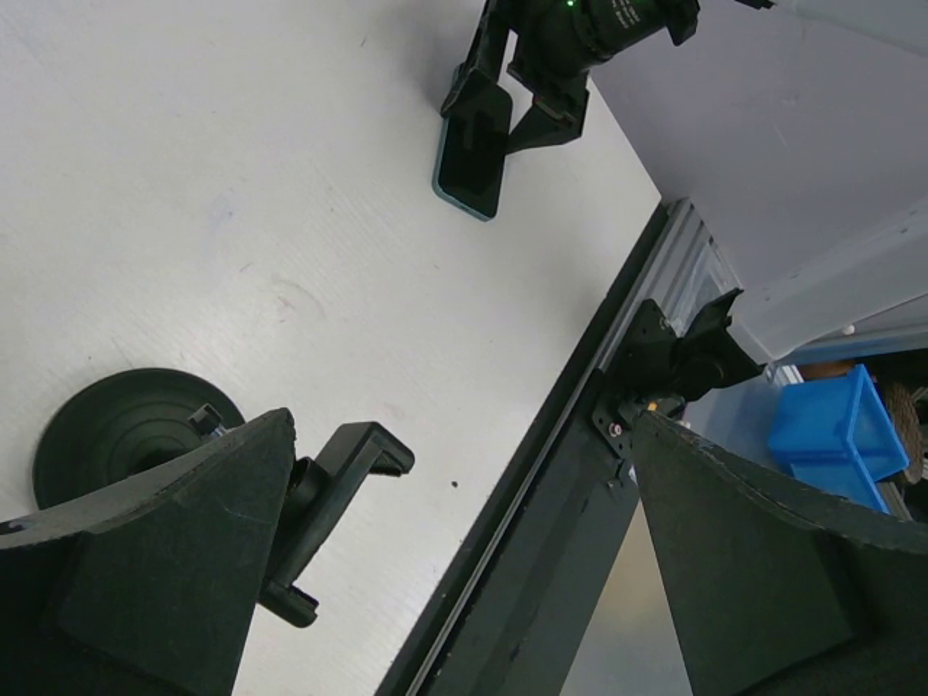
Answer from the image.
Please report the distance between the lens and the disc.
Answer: Estimated at 0.314 metres.
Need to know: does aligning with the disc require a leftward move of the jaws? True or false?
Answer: True
